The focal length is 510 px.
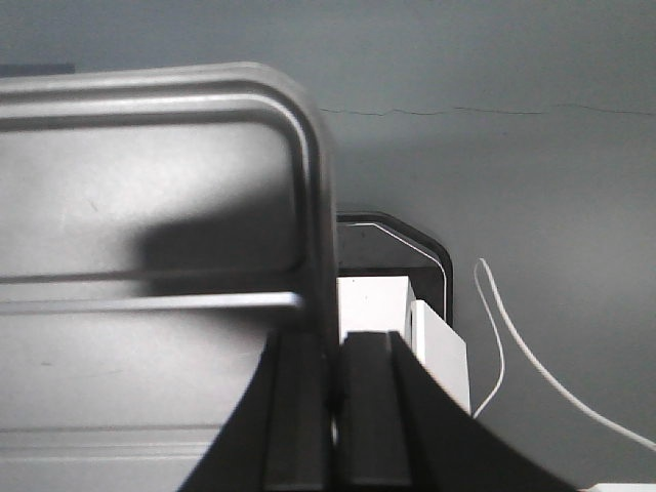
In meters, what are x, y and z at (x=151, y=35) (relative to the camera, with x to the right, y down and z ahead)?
(-0.443, -0.486, 1.279)

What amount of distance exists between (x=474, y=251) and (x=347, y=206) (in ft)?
1.082

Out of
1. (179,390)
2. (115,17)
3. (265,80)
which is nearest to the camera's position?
(265,80)

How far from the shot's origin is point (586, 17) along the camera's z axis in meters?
0.927

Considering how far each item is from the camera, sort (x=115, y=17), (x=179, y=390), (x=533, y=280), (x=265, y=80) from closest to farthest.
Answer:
(x=265, y=80)
(x=179, y=390)
(x=533, y=280)
(x=115, y=17)

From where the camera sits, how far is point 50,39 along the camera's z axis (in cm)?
131.3

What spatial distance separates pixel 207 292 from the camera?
13.2 cm

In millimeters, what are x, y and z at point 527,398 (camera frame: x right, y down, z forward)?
(502, 428, 1287)

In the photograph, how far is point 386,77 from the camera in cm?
95.6

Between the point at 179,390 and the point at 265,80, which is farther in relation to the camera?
the point at 179,390

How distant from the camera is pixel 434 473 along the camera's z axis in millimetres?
69

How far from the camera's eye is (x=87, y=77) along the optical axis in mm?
113

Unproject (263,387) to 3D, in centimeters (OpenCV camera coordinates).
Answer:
(-1.2, 3.0, 9.5)

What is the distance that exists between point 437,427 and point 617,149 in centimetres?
105.6

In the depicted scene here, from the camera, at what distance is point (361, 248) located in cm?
104.6

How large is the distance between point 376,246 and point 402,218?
0.805 ft

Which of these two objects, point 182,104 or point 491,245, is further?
point 491,245

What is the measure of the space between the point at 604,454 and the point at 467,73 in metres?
1.053

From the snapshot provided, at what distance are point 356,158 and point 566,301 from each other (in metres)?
0.502

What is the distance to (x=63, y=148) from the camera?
124mm

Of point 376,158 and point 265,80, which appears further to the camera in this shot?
point 376,158

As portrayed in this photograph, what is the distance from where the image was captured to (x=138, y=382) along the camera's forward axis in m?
0.143

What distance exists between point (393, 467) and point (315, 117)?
0.075 m
